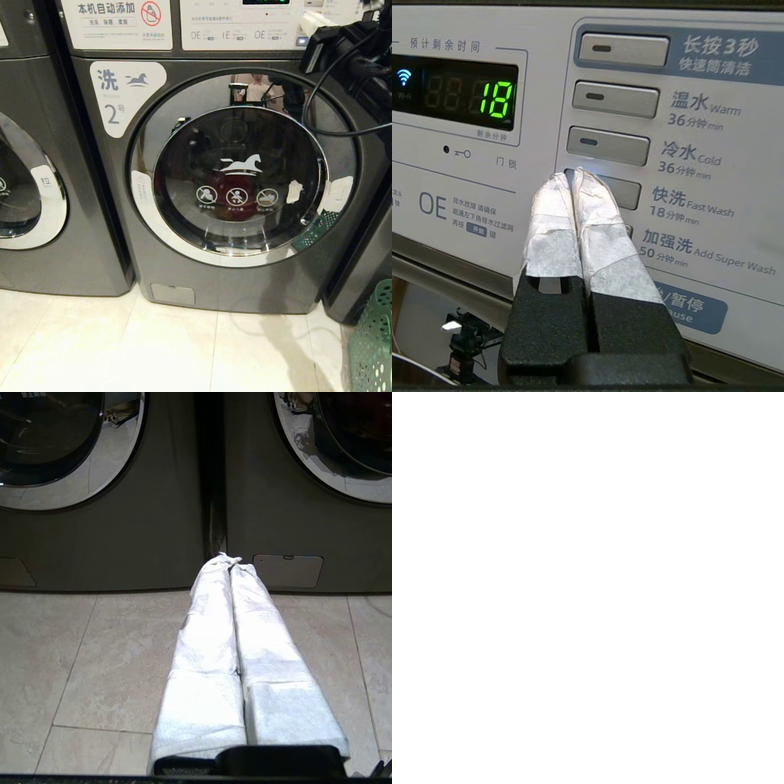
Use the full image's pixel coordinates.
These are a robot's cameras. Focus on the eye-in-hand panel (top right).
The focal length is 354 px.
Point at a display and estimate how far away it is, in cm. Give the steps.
Pixel: (451, 91)
Edge pixels: (446, 120), (452, 59)
Size in pixels = sqrt((452 - 446)^2 + (120 - 59)^2) = 61 px
True size: about 2.9 cm
Depth = focal length * true size / size in pixels = 354 * 2.9 / 61 = 16.8 cm
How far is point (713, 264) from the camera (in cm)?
13.8
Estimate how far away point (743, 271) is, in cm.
13.4
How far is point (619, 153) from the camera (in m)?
0.14
